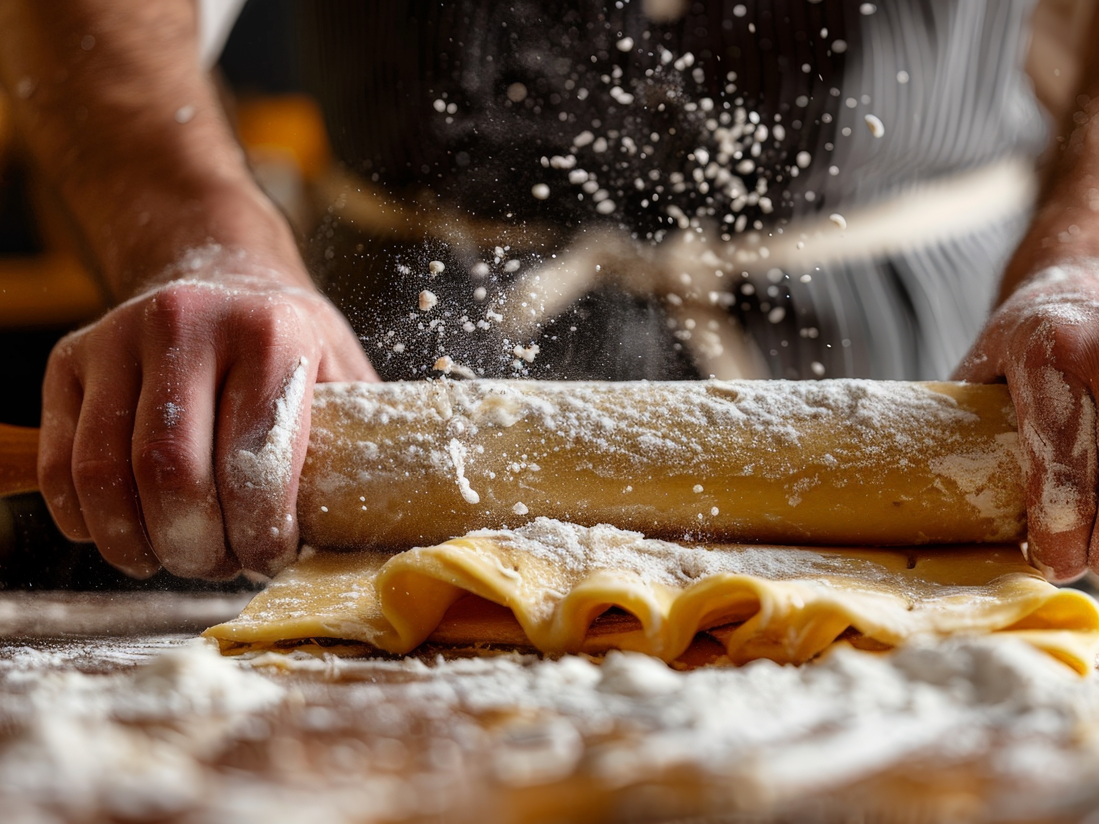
Input: the camera and the wooden rolling pin seen at (666, 465) more than 20 cm apart? Reply YES or NO.
Output: YES
Input: Length of the straight line joining the folded dough seen at (666, 597) and the wooden rolling pin seen at (666, 465)? (in cm) Leave out the unit.
Output: 6.2
Input: Let me check the distance from the spot at pixel (155, 545) to the spot at pixel (357, 13). (in cm) Leave out the unit.
Output: 29.4
